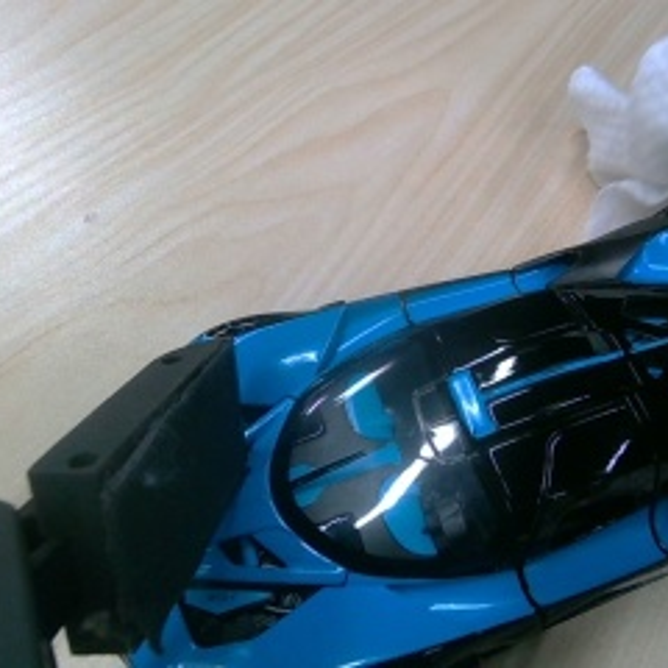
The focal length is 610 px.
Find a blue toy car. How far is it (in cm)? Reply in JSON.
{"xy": [482, 413], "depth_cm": 9.3}
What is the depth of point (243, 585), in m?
0.089
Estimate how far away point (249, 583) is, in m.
0.089
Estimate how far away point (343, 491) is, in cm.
9.5
